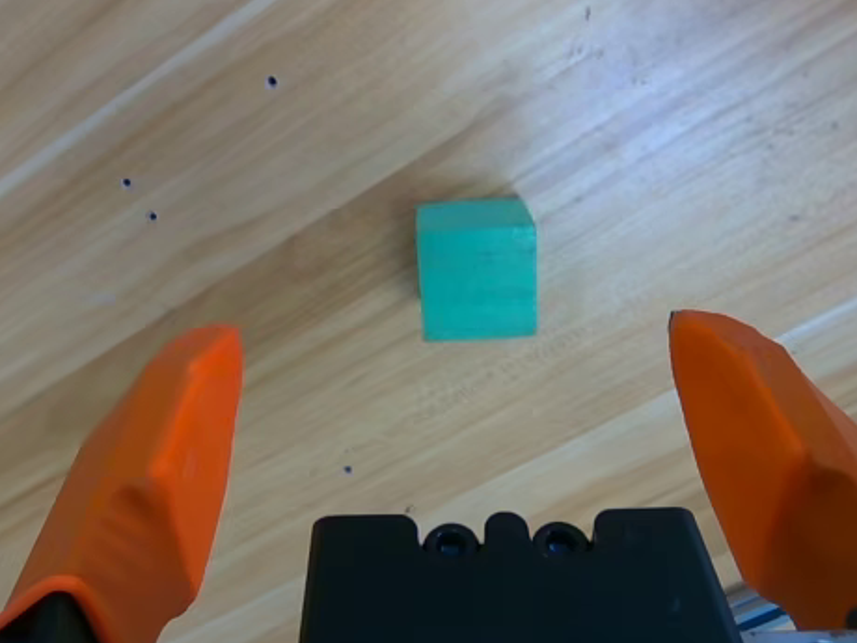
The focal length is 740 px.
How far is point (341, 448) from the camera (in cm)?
32.4
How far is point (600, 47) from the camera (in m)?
0.261
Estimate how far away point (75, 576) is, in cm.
8.1
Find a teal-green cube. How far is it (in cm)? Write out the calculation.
Location: (477, 267)
Edge pixels: (417, 272), (534, 267)
Span in pixels = √((534 - 417)² + (272 - 267)²) = 117 px
Physical span ≈ 4.0 cm
Distance from the camera = focal length × physical span / span in pixels = 740 × 4.0 / 117 = 25.3 cm
